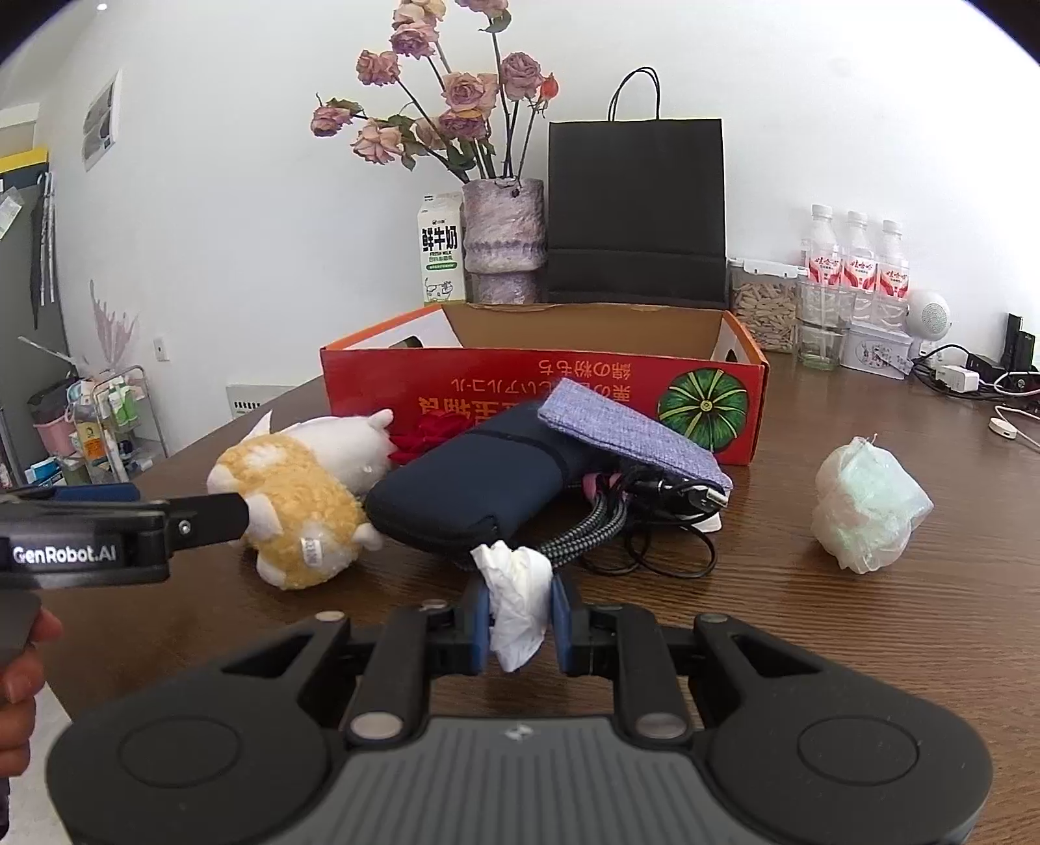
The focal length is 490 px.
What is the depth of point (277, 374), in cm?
112.2
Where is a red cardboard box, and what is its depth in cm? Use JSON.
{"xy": [688, 368], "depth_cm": 28.6}
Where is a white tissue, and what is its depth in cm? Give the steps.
Position in the image: (518, 576)
Edges: (508, 547), (531, 657)
Span in the image = sqrt((531 - 508)**2 + (657 - 547)**2) = 112 px
Real span ~ 3.3 cm
Depth = focal length * real span / span in the image = 490 * 3.3 / 112 = 14.4 cm
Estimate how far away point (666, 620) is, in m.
0.191
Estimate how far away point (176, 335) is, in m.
1.223
